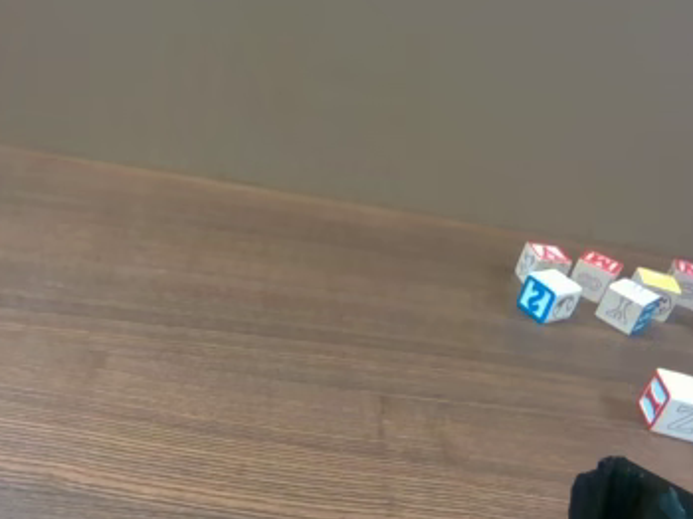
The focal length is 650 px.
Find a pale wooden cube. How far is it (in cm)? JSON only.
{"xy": [682, 409], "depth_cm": 38.7}
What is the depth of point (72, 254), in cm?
46.9
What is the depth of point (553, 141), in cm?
59.9
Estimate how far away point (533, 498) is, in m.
0.334
